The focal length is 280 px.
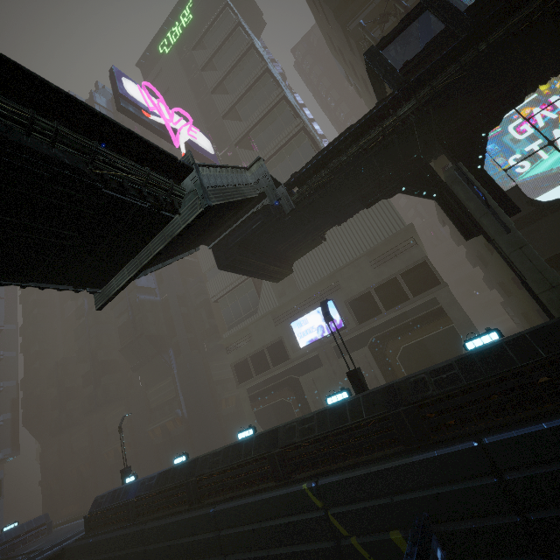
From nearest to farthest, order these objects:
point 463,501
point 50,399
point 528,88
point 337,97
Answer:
point 463,501 → point 528,88 → point 50,399 → point 337,97

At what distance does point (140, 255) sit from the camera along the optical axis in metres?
8.10

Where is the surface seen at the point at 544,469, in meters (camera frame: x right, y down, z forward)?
(7.11, 5.09, 7.52)

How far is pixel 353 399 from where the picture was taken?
11523 mm

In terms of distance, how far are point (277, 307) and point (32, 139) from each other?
1040 inches

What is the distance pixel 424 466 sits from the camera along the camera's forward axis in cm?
894

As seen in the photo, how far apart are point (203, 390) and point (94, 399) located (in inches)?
732

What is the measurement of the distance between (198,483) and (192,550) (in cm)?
268

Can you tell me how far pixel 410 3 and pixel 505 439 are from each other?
32.8 metres

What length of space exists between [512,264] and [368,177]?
7.39 m

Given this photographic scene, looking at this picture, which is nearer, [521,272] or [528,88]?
[521,272]

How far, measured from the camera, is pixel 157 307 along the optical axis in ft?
134

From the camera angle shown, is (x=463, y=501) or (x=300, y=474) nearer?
(x=463, y=501)

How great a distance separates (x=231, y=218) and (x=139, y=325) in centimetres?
3136

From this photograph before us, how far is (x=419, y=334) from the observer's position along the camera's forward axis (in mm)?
22953

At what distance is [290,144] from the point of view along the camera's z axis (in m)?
33.8

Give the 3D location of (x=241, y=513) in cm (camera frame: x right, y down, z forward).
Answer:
(-172, 1029, 1235)

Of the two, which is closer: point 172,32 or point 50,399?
point 172,32

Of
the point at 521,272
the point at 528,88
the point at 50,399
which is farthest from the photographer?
the point at 50,399

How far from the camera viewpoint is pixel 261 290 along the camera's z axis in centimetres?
3244

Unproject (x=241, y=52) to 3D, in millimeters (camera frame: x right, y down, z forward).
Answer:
(-5442, -32463, 40031)

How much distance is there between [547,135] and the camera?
1659 cm

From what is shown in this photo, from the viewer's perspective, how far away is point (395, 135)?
12.3 m
